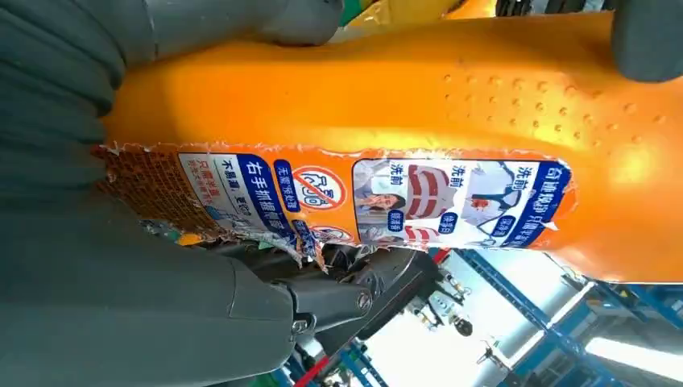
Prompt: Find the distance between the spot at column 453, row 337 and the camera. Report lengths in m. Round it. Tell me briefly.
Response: Its depth is about 4.4 m.

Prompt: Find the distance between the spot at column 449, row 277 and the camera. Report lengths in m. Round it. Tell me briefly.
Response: Its depth is about 4.5 m.

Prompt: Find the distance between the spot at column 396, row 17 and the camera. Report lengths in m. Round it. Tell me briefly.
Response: Its depth is about 0.4 m.

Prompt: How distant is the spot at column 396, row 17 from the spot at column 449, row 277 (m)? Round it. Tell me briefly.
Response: Around 4.5 m, point to point.

